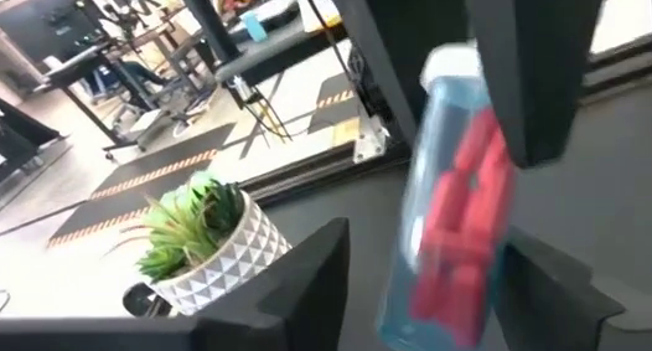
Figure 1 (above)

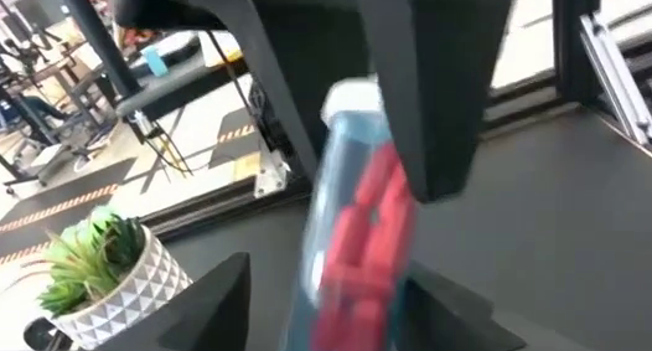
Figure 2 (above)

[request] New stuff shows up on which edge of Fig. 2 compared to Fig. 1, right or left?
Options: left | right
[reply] right
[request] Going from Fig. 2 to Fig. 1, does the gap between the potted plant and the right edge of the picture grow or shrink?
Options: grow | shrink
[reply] shrink
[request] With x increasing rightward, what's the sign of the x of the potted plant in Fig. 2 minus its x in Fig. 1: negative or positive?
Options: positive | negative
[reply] negative
